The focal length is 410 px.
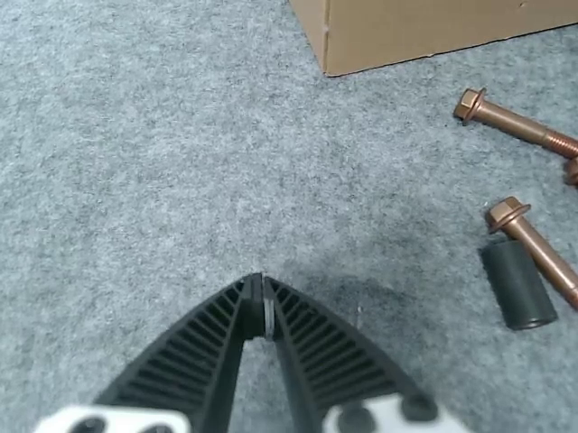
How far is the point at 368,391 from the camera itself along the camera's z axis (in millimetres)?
85

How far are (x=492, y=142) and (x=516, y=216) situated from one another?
54 mm

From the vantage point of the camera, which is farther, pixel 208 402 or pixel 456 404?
pixel 456 404

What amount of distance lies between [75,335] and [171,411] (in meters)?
0.120

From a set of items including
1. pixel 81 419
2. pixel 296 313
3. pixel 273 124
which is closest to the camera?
pixel 81 419

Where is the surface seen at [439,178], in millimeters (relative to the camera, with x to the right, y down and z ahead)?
(77, -19, 208)

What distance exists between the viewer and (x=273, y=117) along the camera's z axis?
0.232 m

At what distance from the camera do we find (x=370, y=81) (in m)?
0.244

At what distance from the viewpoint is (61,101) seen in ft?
0.794

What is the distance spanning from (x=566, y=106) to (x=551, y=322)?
0.440 ft

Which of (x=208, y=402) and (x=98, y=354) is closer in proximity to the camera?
(x=208, y=402)

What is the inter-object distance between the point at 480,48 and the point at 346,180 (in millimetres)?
132

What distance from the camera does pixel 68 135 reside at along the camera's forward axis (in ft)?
0.751

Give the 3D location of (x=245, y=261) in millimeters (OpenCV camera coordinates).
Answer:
(-20, 21, 190)

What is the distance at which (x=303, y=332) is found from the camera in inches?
4.14

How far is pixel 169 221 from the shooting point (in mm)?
201

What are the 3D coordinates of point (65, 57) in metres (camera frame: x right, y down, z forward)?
(-0.142, -0.102, 0.261)

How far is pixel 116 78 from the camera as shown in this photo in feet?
0.821

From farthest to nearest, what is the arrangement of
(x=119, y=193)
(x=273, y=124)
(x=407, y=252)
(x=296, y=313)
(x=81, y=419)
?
(x=273, y=124) > (x=119, y=193) > (x=407, y=252) > (x=296, y=313) > (x=81, y=419)

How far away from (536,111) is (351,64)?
106 millimetres

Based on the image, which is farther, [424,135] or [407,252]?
[424,135]

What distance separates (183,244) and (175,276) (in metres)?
0.016

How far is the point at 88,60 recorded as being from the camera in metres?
0.259
